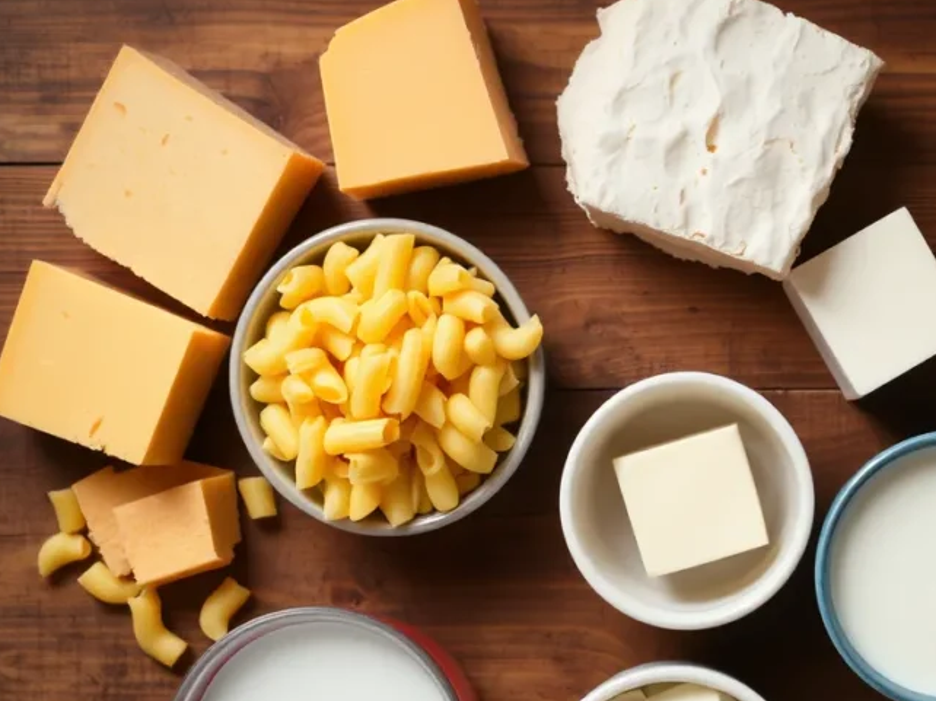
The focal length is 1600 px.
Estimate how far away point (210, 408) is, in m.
0.759
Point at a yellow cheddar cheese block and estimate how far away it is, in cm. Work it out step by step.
Position in the image: (181, 182)
Endpoints: (94, 105), (264, 261)
Span in the image = √((264 − 94)² + (261 − 105)²) = 231 px
True span ≈ 10.5 cm
Depth = focal length × true span ÷ span in the image = 1600 × 10.5 ÷ 231 = 72.7 cm
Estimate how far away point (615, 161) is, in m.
0.706
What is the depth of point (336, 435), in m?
0.675
